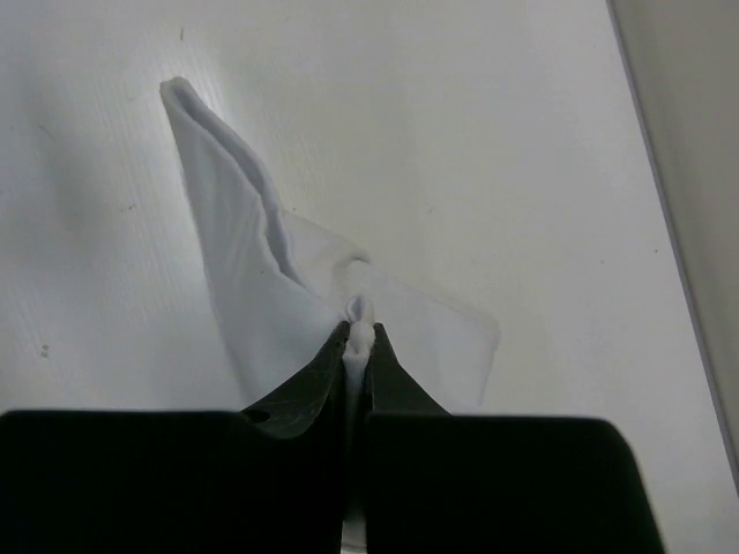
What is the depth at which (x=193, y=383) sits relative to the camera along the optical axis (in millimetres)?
357

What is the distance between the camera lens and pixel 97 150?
13.49 inches

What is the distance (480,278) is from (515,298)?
44 millimetres

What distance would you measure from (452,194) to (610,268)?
203 mm

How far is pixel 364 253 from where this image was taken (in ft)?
1.322

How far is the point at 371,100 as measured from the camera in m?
0.414

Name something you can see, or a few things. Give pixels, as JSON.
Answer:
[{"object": "clothing", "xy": [248, 290]}]

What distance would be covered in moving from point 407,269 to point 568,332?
192 mm

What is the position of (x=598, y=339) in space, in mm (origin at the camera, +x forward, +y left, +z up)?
(483, -235, -71)

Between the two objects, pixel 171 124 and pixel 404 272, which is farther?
pixel 404 272

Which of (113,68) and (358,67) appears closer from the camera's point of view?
(113,68)

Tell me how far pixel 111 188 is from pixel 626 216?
0.506 metres

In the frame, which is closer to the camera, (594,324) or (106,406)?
(106,406)

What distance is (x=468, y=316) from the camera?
43.5 centimetres

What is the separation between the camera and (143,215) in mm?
351

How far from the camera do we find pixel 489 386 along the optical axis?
43.9 cm

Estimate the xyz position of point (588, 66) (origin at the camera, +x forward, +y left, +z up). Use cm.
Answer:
(49.4, -22.9, 22.8)

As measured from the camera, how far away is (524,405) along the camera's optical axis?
0.451 metres
